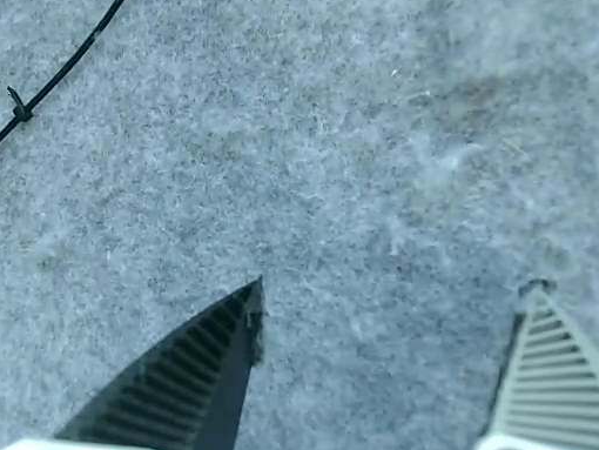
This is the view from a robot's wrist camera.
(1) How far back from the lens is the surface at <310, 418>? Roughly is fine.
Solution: 140 millimetres.
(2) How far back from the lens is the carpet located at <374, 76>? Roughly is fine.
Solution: 144 millimetres.
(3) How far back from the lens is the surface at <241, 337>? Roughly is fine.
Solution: 115 millimetres.
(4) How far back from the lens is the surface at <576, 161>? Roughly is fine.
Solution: 126 millimetres.
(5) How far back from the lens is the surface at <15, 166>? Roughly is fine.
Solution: 186 millimetres.
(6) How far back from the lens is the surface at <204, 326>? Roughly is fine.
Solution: 113 millimetres.
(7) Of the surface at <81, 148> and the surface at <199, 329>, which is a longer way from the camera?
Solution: The surface at <81, 148>.
